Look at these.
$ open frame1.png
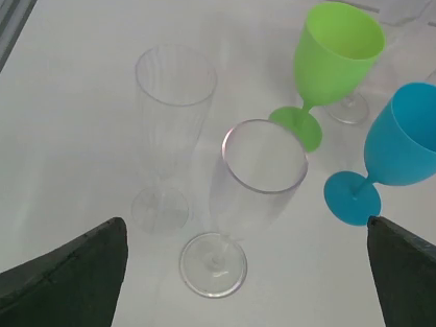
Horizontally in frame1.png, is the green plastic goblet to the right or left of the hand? right
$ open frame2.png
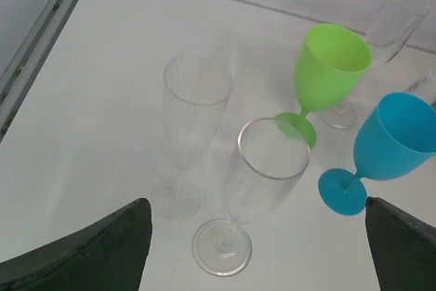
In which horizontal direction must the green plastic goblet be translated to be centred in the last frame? left
